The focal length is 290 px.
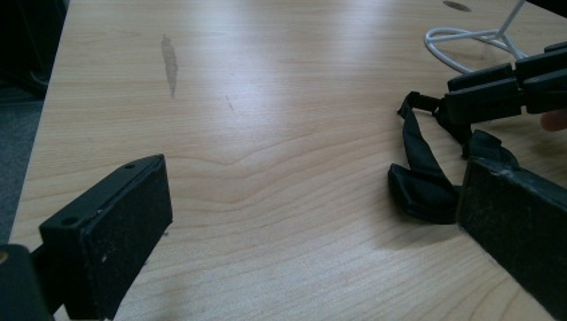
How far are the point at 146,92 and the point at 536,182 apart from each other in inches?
7.74

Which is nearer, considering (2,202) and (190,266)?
(190,266)

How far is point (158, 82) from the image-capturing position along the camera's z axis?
198 millimetres

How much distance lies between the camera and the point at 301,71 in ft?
0.784

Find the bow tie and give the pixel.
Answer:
(428, 183)

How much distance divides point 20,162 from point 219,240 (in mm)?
1137

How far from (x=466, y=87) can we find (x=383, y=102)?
5.6 cm

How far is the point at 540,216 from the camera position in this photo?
0.188 feet

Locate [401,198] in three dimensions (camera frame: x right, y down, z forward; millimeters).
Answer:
(61, 20, 150)

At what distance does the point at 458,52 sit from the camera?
328 millimetres

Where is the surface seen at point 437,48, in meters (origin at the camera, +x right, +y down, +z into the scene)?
(0.174, -0.126, 0.325)

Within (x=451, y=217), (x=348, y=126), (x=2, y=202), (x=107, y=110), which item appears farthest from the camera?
(x=2, y=202)

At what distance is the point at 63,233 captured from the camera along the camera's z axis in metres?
0.047

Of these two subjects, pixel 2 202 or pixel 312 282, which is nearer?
pixel 312 282

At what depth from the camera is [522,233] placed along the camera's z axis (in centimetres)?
6.1

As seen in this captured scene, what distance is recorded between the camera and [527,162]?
0.204m

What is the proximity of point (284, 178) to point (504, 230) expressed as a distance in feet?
0.341

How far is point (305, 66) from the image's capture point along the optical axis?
247 mm
